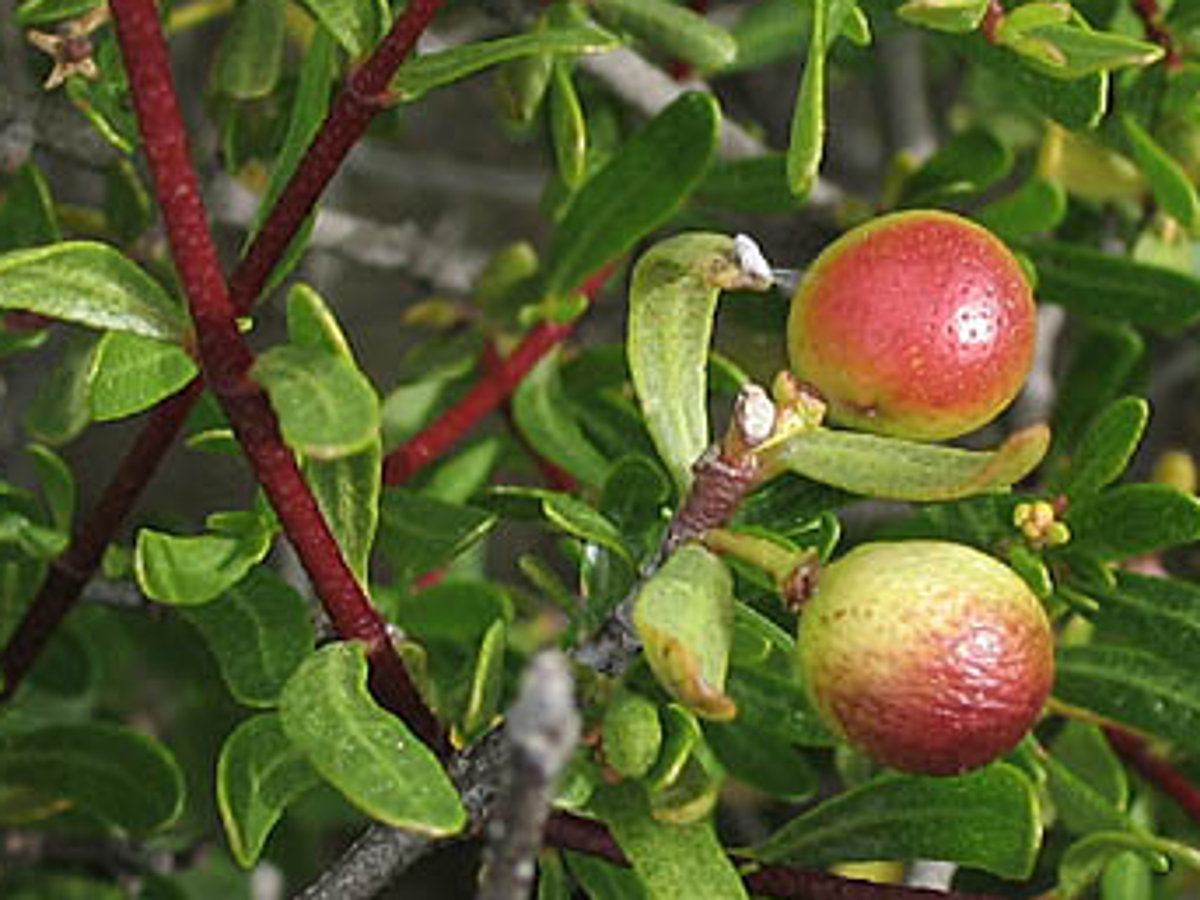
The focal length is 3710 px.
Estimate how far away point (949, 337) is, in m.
0.189
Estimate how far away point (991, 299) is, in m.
0.192
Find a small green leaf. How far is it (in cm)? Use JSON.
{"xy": [40, 292], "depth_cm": 18.1}
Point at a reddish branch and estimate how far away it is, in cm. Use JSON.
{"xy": [253, 285], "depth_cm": 19.1}
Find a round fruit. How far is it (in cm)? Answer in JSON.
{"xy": [925, 656], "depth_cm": 17.9}
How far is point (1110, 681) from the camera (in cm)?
21.3
